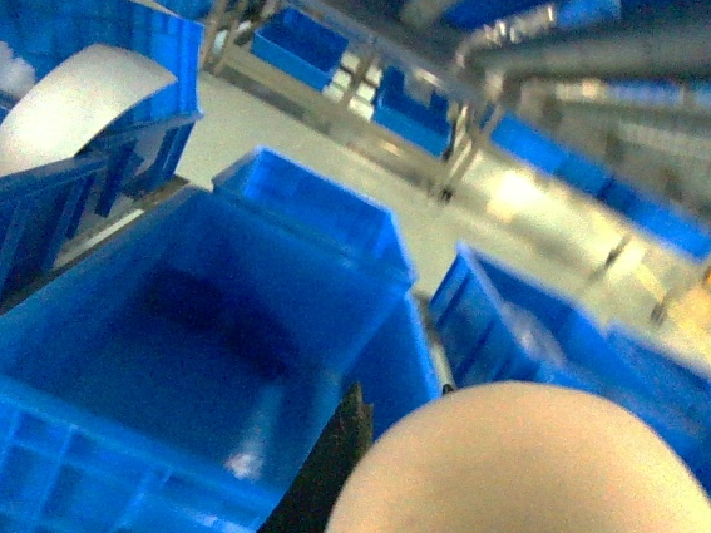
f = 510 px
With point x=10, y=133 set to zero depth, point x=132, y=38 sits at 0.18 m.
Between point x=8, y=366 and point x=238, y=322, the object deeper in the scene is point x=238, y=322.
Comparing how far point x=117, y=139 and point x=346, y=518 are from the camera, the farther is point x=117, y=139.
